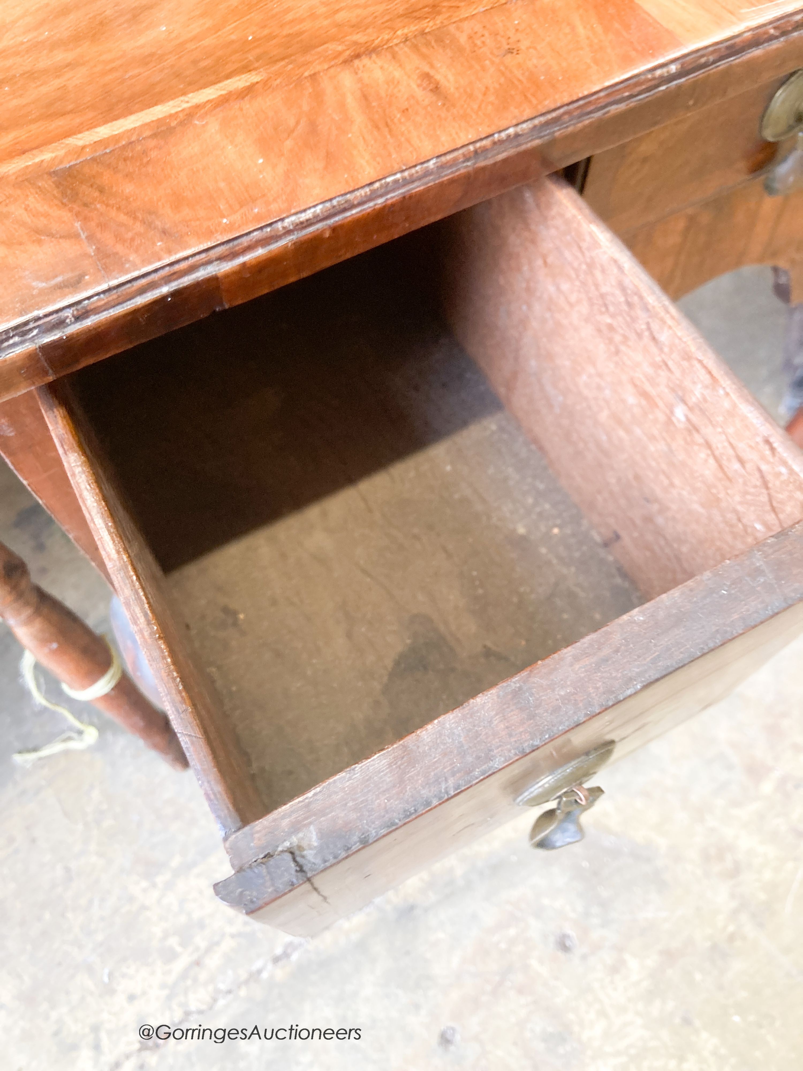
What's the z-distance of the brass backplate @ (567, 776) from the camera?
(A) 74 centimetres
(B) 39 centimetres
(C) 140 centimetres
B
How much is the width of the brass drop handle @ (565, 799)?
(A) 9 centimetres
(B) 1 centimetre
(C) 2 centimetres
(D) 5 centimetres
C
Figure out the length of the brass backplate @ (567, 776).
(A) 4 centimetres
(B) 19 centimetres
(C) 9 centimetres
A
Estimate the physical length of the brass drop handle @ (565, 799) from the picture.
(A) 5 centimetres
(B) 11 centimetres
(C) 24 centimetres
A
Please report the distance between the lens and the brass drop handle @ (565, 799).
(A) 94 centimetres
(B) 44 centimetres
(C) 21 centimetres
B
